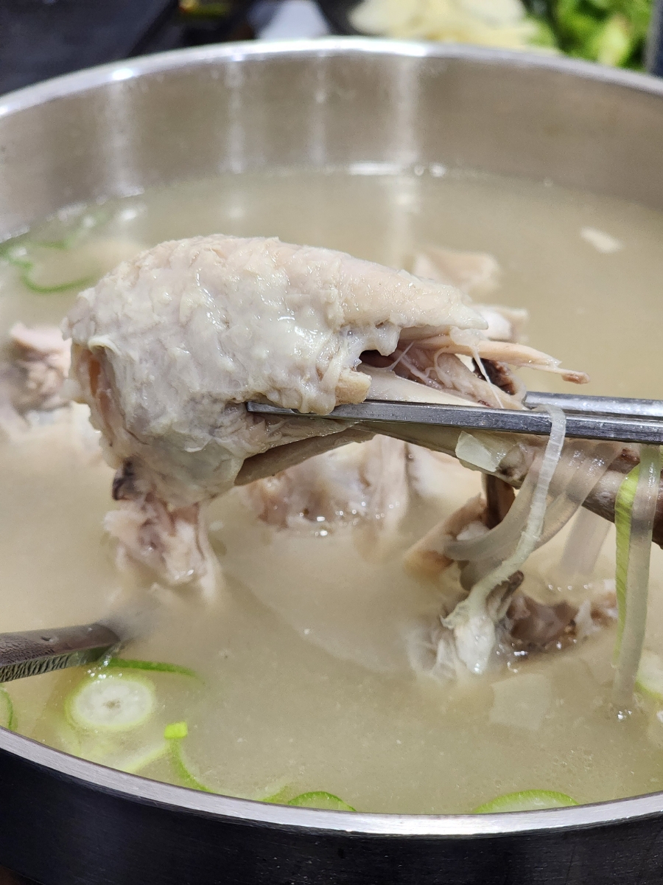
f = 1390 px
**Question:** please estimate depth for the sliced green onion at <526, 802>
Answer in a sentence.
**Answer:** I'd estimate 0.356 m.

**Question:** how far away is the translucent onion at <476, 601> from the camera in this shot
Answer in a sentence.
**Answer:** I'd say 0.389 m.

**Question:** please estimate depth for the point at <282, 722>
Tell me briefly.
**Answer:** Around 0.378 m.

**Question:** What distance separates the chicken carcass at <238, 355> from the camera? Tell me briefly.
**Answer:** 0.348 m or so.

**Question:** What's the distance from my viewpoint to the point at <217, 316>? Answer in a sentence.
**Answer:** The depth is 0.350 m.

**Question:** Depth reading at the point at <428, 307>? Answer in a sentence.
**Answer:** I'd say 0.347 m.

